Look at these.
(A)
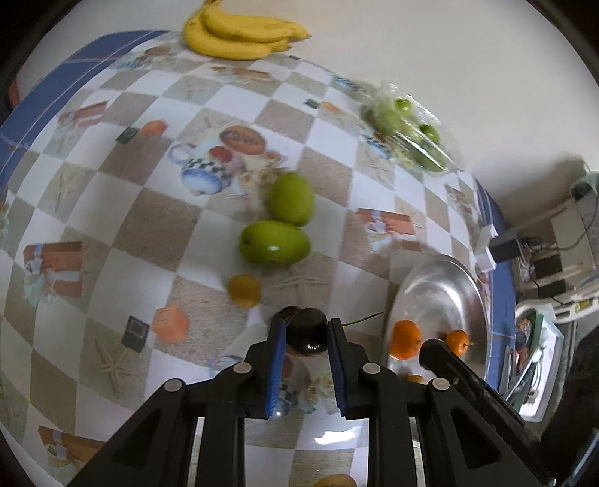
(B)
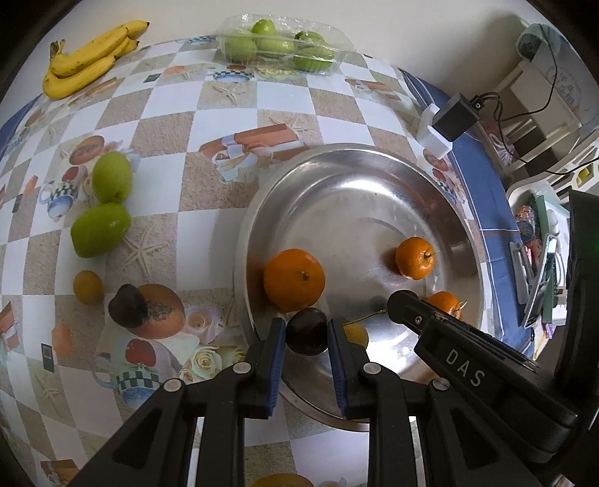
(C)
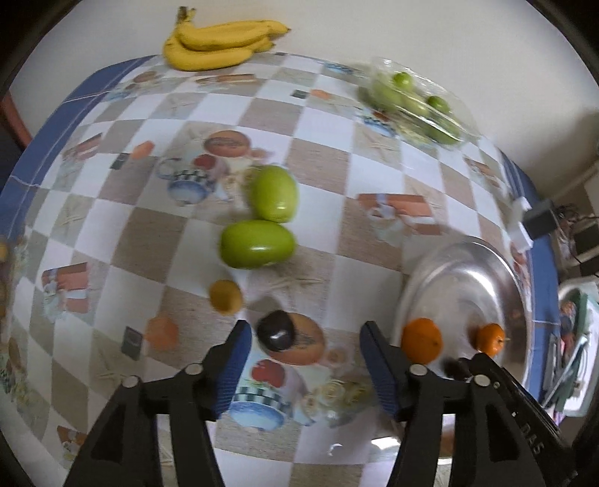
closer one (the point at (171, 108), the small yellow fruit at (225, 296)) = small yellow fruit at (225, 296)
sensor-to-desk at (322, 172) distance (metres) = 0.219
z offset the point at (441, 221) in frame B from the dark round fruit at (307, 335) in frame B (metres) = 0.089
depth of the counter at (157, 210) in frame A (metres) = 0.167
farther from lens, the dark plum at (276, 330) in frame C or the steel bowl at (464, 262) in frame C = steel bowl
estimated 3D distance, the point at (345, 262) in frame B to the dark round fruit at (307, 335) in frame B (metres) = 0.083
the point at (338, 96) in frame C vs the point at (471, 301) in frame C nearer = point at (471, 301) in frame C
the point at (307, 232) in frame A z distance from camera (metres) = 0.217
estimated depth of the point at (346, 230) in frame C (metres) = 0.205
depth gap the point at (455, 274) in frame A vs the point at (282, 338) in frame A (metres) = 0.157
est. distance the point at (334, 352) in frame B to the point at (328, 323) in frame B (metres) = 0.026
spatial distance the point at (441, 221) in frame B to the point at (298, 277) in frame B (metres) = 0.176
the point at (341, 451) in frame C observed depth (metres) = 0.147
